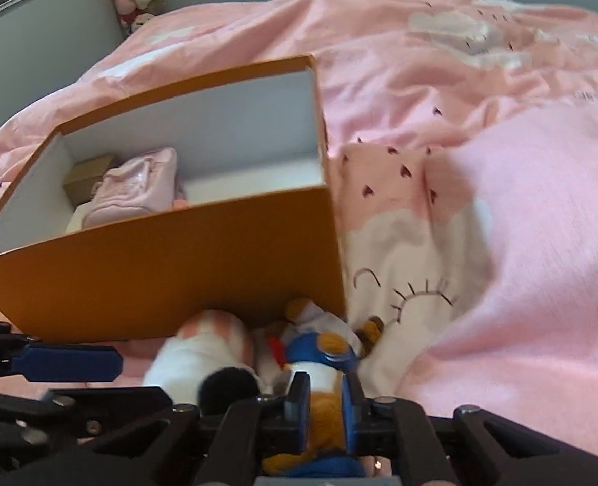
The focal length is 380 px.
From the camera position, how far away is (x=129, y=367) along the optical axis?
0.267 metres

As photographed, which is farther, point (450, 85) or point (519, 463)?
point (450, 85)

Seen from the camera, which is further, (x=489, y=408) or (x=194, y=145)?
(x=194, y=145)

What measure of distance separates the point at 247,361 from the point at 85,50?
6.673ft

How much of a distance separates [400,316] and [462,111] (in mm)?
278

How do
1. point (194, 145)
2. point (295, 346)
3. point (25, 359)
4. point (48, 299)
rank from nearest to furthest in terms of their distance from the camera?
point (25, 359)
point (295, 346)
point (48, 299)
point (194, 145)

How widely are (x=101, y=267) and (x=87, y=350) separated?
77 millimetres

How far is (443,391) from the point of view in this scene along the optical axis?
7.38 inches

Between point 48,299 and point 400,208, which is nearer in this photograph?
point 48,299

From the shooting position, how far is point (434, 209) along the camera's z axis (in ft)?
0.977

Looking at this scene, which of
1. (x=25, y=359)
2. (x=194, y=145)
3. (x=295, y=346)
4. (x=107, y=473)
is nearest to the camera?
(x=107, y=473)

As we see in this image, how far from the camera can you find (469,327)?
0.197 meters

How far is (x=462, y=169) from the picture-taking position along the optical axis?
264 mm

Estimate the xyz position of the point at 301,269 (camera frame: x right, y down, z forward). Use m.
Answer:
(0.002, 0.016, 0.233)

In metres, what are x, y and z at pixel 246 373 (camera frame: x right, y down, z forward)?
(-0.027, 0.065, 0.185)

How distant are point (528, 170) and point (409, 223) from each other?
0.404 feet

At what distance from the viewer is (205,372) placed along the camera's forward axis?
194 millimetres

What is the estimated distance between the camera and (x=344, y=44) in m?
0.455

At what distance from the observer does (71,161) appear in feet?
1.309

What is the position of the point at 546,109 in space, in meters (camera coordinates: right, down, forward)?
(0.204, -0.120, 0.263)

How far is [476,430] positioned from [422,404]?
12.7 centimetres

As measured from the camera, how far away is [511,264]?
18.3 cm

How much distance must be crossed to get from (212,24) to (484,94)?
65.5cm
